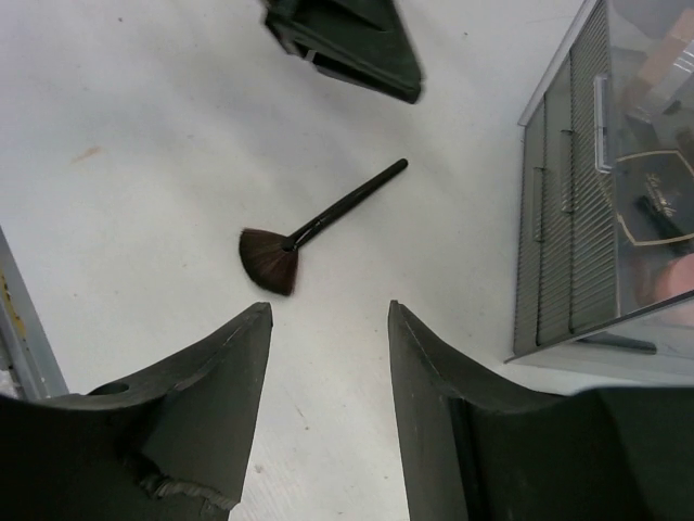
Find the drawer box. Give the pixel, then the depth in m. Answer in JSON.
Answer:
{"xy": [564, 217], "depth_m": 0.297}

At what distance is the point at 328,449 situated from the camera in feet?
1.11

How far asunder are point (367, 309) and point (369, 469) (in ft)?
0.43

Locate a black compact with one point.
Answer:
(651, 190)

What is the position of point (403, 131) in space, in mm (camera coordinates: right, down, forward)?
(59, -141, 442)

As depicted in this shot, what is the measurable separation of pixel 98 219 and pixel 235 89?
0.20 m

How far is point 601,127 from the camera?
0.25 m

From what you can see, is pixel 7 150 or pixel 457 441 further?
pixel 7 150

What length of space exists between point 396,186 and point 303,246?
11.1 cm

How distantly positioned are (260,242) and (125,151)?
0.616 feet

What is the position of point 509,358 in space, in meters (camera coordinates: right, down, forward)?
(0.136, 0.077, 0.356)

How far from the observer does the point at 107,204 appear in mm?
421

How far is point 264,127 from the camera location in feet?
1.47

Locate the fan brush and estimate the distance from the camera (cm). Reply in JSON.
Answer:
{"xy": [315, 228], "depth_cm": 39.7}

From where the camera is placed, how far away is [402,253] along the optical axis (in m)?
0.40

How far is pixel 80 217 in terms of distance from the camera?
16.40 inches

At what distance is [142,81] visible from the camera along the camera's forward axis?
1.551 feet

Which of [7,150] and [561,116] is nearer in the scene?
[561,116]

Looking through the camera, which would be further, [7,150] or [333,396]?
[7,150]

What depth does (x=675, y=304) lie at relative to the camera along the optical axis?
0.602ft
